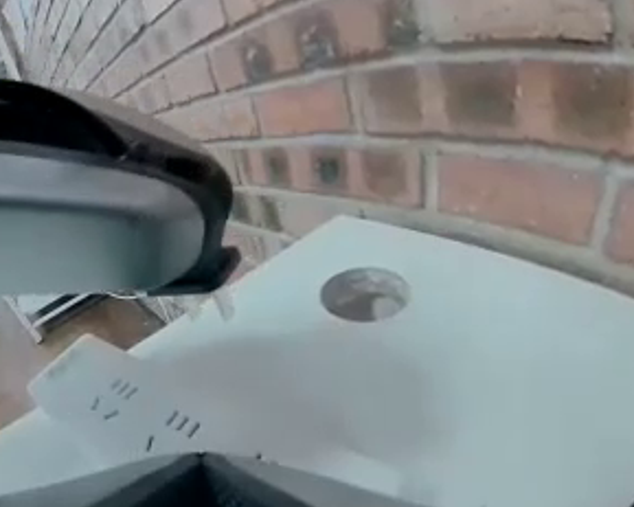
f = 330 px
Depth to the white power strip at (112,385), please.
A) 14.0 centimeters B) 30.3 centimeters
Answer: A
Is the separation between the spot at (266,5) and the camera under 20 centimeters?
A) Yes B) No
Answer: B
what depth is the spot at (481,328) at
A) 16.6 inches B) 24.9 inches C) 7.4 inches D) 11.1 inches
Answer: C
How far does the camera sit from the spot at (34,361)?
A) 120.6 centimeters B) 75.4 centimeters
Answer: A
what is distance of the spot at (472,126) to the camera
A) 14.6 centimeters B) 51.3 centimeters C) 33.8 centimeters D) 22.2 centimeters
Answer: D
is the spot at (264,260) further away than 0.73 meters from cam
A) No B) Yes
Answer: A
